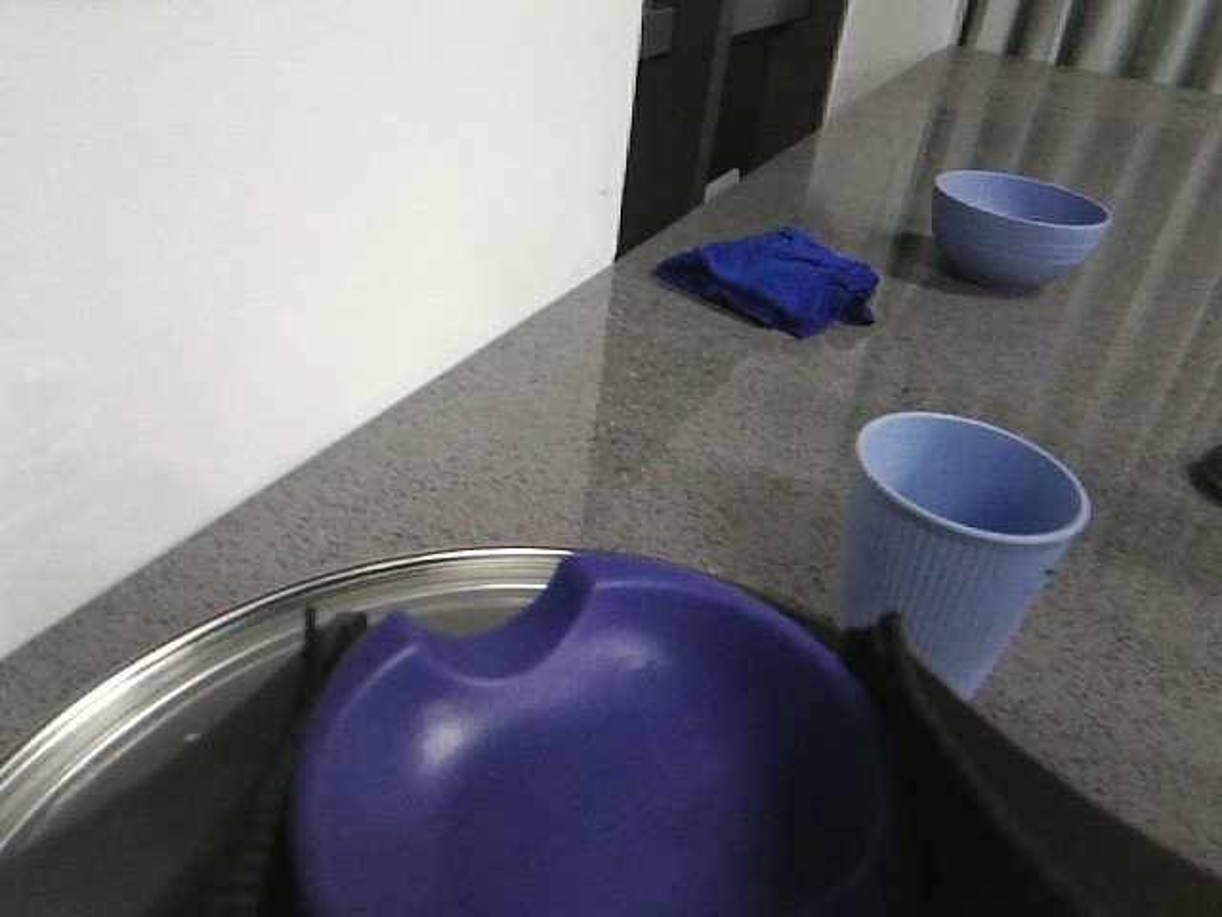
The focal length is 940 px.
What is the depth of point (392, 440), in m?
0.51
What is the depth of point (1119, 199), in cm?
115.6
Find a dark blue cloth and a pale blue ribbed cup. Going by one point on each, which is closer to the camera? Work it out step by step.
Dark blue cloth: at (783, 277), depth ≈ 71.9 cm
Pale blue ribbed cup: at (965, 554), depth ≈ 32.7 cm
Depths: 32.7 < 71.9
Closer to the camera: pale blue ribbed cup
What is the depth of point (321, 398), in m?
0.48
